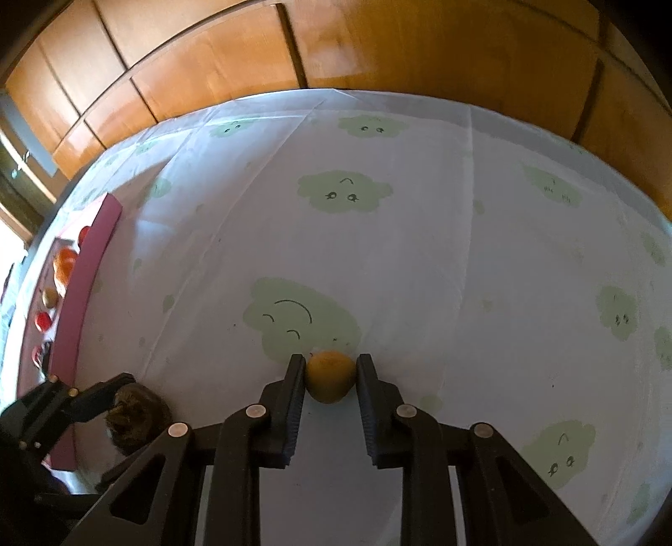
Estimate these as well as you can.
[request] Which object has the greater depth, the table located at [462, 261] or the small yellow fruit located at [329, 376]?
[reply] The table
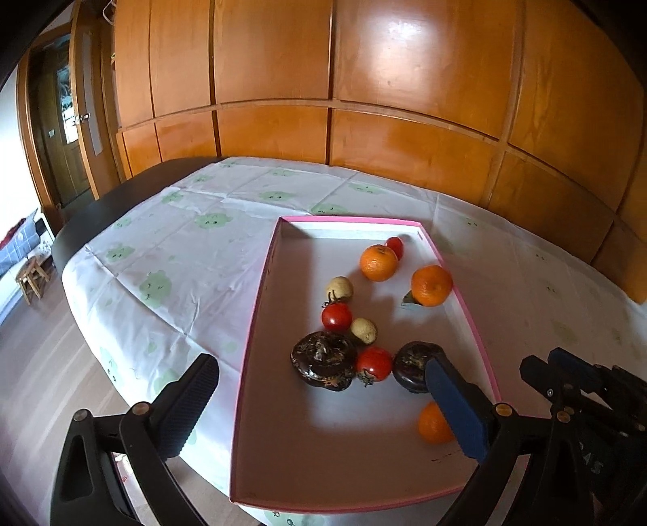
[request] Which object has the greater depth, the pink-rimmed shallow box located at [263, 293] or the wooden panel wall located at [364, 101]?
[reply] The wooden panel wall
